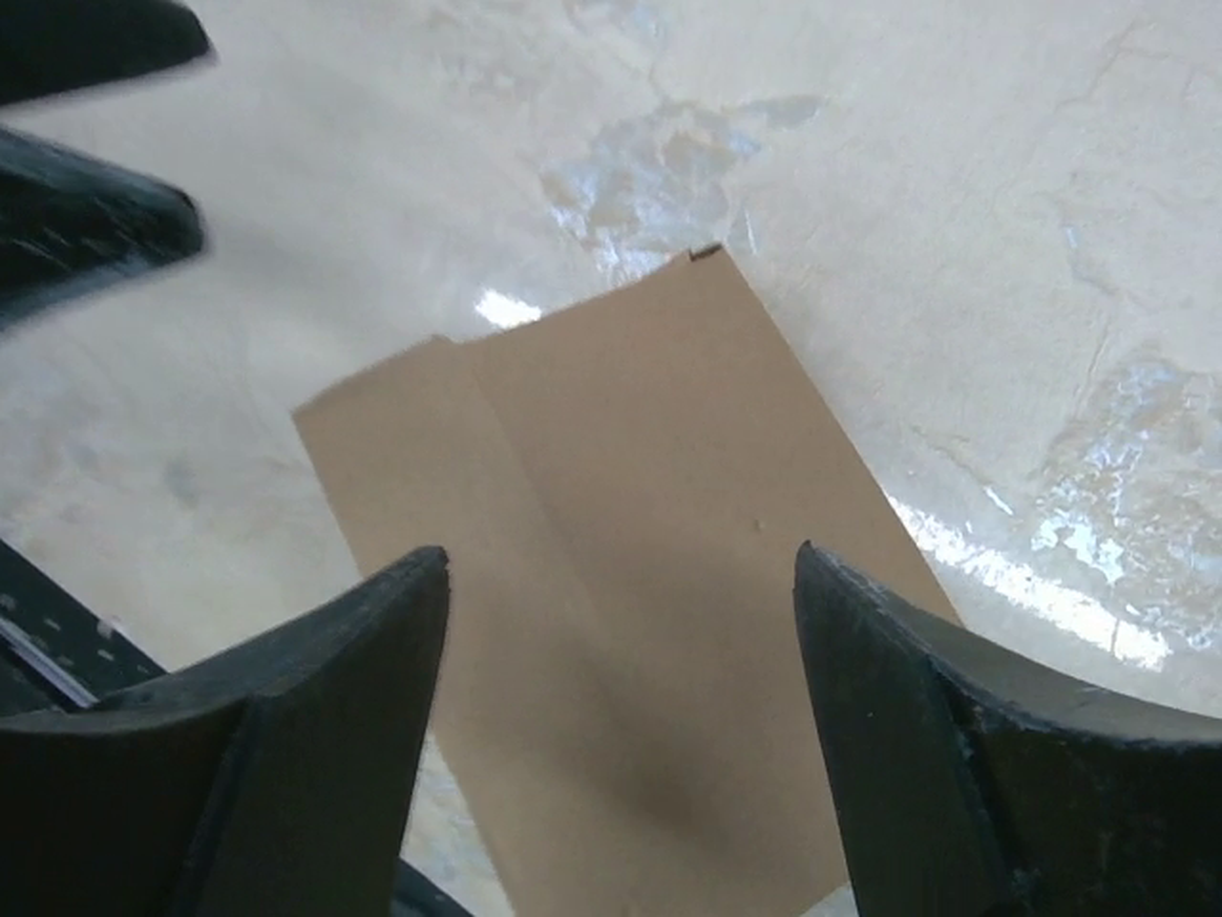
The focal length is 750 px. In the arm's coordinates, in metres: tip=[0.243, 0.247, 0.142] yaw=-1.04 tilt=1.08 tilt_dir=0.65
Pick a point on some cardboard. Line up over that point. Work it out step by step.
Cardboard: at (621, 463)
Where the gripper would land: (669, 576)
Gap right in the picture ≈ -0.014 m
Gap up in the picture ≈ 0.031 m
Picture right, in the arm's axes = (cos(yaw), sin(yaw)) = (cos(-1.04), sin(-1.04)) = (0.506, -0.862)
Picture up, in the arm's axes = (-sin(yaw), cos(yaw)) = (0.862, 0.506)
Move = gap right * picture right + gap up * picture up = -0.014 * (0.506, -0.862) + 0.031 * (0.862, 0.506) = (0.020, 0.028) m
New position = tip + move = (0.243, 0.247) + (0.020, 0.028) = (0.263, 0.275) m
Distance to move = sqrt(0.020^2 + 0.028^2) = 0.034 m
Lined up already (within 0.02 m)? 0.034 >= 0.02, so no
